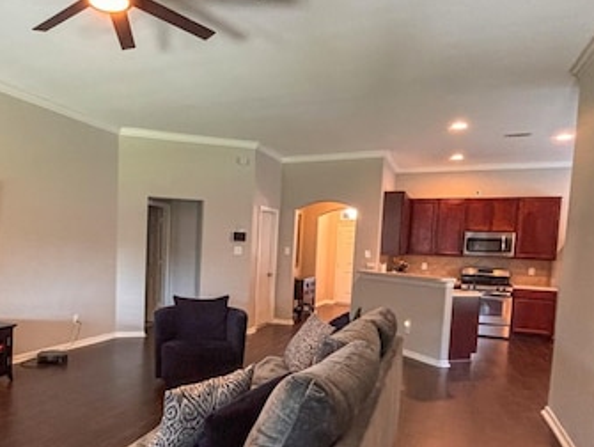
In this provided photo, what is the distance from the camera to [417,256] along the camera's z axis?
909 cm

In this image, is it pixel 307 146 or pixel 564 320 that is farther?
pixel 307 146

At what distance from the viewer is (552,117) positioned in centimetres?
589

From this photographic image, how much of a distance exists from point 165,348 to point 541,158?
675 centimetres

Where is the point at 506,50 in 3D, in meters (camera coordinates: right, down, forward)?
(1.44, -1.22, 4.01)

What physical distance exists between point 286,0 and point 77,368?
12.3ft

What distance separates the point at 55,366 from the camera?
14.1 feet

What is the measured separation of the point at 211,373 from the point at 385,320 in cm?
168

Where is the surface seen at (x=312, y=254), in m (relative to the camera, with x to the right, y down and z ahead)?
(0.23, 0.72, 10.35)

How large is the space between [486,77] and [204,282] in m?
4.10

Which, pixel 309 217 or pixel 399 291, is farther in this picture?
pixel 309 217

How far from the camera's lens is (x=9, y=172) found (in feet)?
14.0

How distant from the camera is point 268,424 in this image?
1.42 meters

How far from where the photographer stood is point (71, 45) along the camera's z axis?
3.51 metres

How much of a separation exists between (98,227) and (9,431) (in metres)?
3.22

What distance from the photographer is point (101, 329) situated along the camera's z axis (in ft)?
18.3

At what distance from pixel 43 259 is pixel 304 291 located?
535 cm

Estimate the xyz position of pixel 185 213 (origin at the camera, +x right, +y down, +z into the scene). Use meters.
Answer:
(-1.85, -0.14, 7.39)

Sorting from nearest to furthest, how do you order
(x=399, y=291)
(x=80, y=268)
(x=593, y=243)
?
(x=593, y=243)
(x=80, y=268)
(x=399, y=291)

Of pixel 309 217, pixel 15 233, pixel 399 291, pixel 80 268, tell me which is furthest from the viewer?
pixel 309 217

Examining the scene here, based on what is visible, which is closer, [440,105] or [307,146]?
[440,105]

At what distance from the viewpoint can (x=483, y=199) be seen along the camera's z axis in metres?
8.65

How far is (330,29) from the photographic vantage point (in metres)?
3.49
